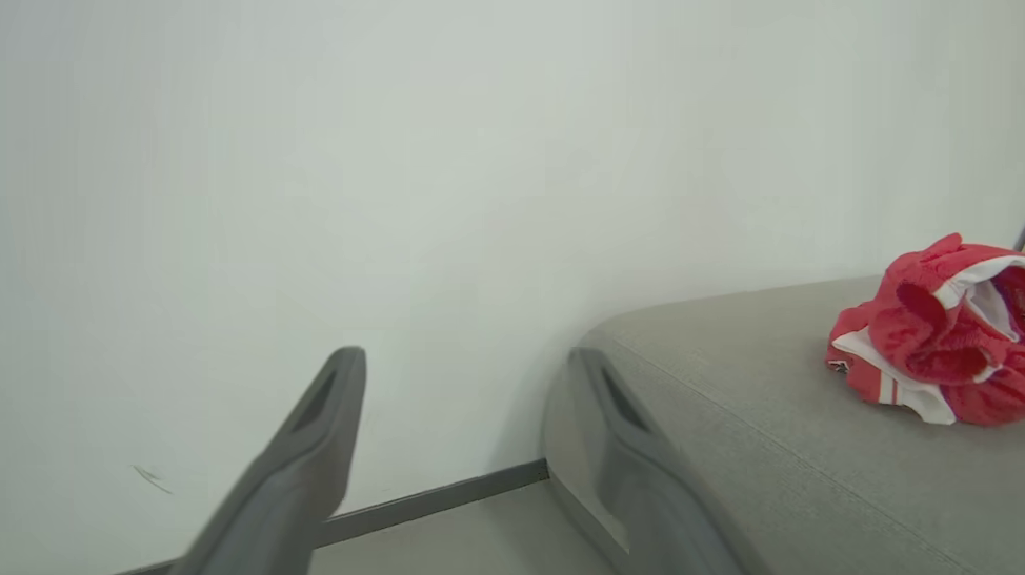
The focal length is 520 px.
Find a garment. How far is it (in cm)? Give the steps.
Pixel: (962, 348)
Edges: (942, 422), (994, 247)
Span in the image = sqrt((994 - 942)**2 + (422 - 247)**2) = 183 px
Real span ~ 15.0 cm
Distance from the camera = focal length * real span / span in the image = 520 * 15.0 / 183 = 42.6 cm
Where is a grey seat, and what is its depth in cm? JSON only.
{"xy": [952, 537], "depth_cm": 35.1}
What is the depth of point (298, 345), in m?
0.553
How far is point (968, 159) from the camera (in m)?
1.065
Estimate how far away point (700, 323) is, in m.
0.614
